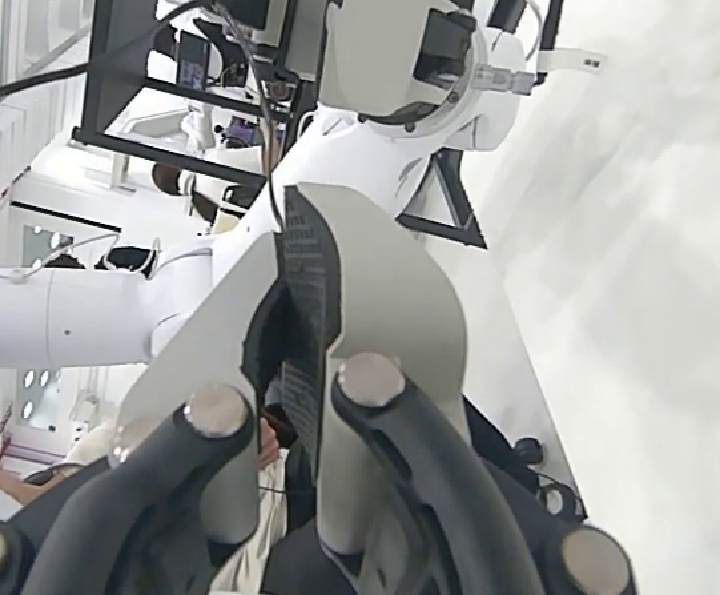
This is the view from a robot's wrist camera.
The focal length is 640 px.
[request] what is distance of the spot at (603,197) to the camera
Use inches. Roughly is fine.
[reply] 15 in
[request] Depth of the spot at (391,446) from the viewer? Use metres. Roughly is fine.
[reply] 0.08 m
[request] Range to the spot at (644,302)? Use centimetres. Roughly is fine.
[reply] 32 cm
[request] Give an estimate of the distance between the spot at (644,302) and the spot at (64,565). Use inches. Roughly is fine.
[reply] 12 in
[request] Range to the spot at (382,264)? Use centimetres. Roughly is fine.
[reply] 10 cm
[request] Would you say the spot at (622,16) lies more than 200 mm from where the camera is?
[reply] yes
